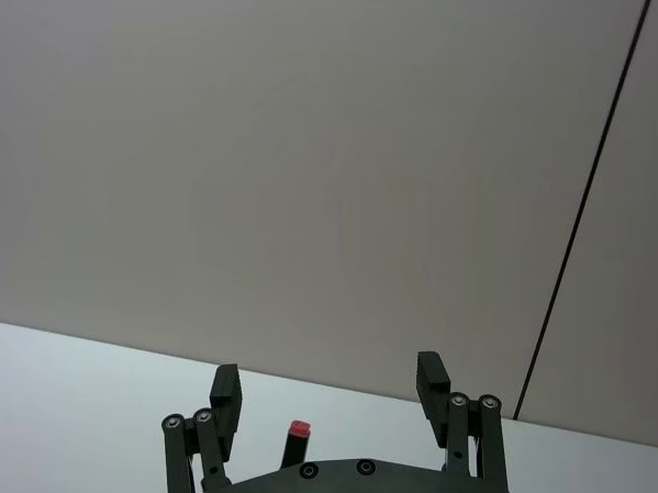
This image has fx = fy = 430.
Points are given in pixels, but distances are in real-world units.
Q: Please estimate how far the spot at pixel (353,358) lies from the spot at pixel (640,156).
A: 349 millimeters
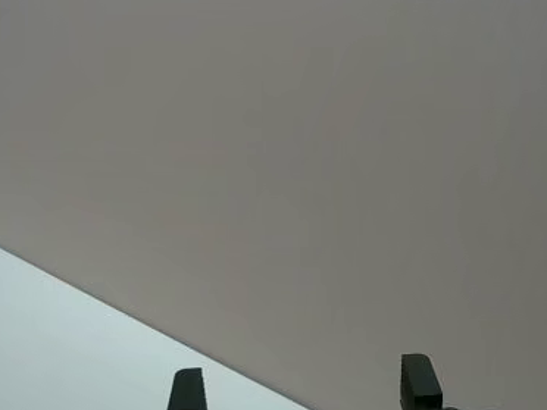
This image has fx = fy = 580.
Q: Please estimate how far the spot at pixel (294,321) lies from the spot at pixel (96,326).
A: 192 millimeters
